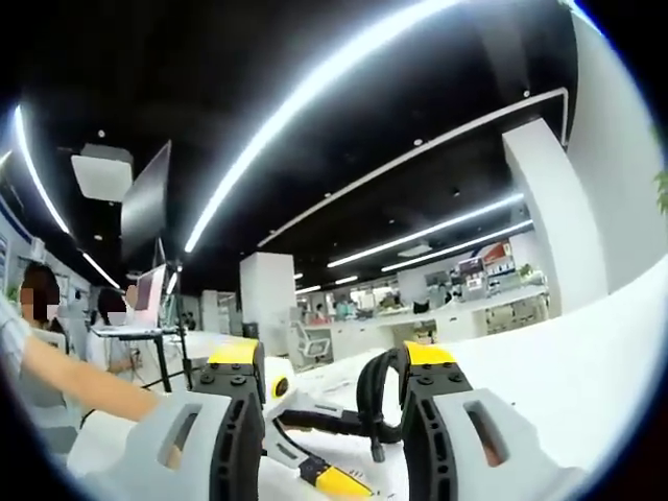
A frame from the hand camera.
From where the picture was taken, the spot at pixel 259,154 is about 2.51 m away.
The vector from the spot at pixel 387,208 to the spot at pixel 420,112 has a length of 2.00 m.
The z-distance from the camera to the spot at pixel 387,208 is 3.82 m.
The 3D distance between the spot at pixel 259,154 and the spot at pixel 210,235 comes to 2.41 m.
Relative to the camera, the spot at pixel 210,235 sits at a depth of 4.08 m.
The spot at pixel 266,319 lies at roughly 4.20 m from the camera.
